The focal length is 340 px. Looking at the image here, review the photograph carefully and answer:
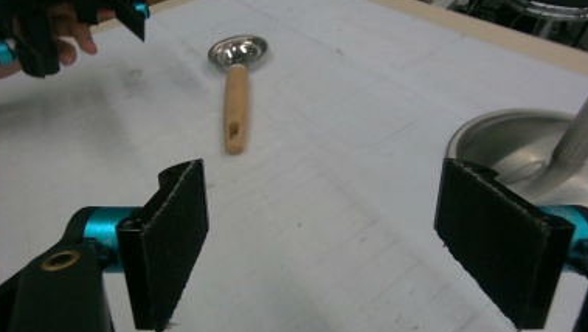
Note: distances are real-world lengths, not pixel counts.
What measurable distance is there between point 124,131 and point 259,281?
0.735 feet

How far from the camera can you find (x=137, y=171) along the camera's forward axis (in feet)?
0.963

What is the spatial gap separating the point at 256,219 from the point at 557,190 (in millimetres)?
203

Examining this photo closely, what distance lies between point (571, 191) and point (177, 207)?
0.251 meters

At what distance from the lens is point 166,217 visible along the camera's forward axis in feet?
0.248

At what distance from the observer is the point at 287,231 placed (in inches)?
9.21

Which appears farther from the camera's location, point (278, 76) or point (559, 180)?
point (278, 76)

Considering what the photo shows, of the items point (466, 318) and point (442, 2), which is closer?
point (466, 318)

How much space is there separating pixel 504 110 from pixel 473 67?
77 millimetres

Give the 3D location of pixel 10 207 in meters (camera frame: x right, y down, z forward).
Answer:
(-0.241, 0.035, 0.279)

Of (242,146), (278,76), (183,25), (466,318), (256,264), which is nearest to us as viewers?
(466,318)

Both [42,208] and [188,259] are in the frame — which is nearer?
[188,259]

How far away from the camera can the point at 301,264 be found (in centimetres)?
21.5

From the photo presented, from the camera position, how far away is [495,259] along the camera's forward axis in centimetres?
7.9

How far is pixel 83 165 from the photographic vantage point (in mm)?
307

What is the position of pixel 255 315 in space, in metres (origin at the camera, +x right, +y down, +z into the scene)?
(-0.023, 0.087, 0.196)

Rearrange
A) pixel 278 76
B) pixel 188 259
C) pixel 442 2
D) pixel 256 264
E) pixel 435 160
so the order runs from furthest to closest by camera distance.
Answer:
pixel 442 2, pixel 278 76, pixel 435 160, pixel 256 264, pixel 188 259

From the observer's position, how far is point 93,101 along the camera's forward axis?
38.4cm

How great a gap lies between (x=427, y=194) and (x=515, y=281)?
0.177 metres

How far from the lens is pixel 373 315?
0.620 ft

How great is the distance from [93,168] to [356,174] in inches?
9.20

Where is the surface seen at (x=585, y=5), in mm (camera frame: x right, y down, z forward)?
(779, -429, 916)

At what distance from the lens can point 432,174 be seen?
255 millimetres
